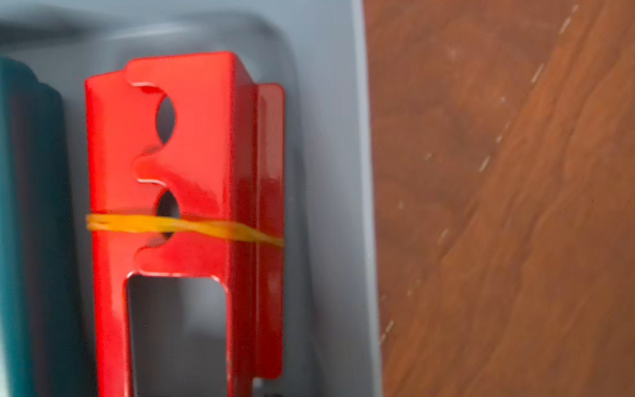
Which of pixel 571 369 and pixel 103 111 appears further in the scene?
pixel 571 369

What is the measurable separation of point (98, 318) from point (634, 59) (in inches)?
5.55

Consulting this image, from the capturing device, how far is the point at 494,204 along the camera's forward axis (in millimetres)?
113

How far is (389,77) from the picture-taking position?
0.110 metres

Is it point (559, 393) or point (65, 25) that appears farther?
point (559, 393)

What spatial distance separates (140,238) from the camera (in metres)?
0.084

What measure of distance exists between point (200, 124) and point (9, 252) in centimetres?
4.8

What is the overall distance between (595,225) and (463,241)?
31mm

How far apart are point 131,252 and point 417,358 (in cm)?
7.7

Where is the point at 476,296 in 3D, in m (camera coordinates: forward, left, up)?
(0.112, -0.038, -0.023)

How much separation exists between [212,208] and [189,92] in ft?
0.082

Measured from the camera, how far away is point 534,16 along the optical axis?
11.2 cm

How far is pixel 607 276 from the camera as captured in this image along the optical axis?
0.116m

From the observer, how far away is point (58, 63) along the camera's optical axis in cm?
9.8

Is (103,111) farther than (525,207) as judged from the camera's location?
No

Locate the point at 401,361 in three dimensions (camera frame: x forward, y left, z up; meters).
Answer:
(0.109, -0.020, -0.040)

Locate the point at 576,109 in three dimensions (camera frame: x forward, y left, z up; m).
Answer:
(0.114, -0.061, 0.020)

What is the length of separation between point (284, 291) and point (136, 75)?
6.3 centimetres

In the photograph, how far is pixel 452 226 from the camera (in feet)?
0.367

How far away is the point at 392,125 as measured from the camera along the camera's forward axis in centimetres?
11.0

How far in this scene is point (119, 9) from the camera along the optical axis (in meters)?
0.090
